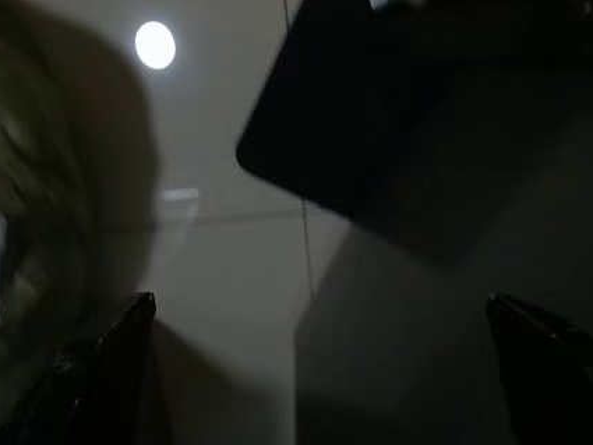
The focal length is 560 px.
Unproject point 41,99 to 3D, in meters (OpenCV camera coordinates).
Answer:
(-0.314, -0.151, 0.675)

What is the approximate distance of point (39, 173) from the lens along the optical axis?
0.657m

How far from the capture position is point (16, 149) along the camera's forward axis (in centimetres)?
63.0

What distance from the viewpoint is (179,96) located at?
0.935 meters

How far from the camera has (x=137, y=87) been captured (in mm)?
923

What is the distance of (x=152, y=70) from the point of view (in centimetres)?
91.7

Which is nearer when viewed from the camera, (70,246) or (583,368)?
(583,368)

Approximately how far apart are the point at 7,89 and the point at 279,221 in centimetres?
52.1

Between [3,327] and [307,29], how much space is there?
633mm

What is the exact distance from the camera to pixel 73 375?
0.253 ft

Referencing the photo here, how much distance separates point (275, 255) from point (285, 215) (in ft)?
0.271

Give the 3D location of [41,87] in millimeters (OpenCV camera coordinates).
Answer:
(-319, -169, 685)

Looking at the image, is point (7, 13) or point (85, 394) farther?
point (7, 13)

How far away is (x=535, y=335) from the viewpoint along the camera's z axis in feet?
0.323

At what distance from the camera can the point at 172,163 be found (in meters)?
0.969

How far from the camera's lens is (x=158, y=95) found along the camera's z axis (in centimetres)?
93.1

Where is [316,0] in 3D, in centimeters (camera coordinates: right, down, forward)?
(3.1, -35.3, 89.7)

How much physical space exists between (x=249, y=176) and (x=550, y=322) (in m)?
0.904

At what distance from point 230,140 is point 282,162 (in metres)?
0.098

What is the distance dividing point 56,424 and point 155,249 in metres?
0.978
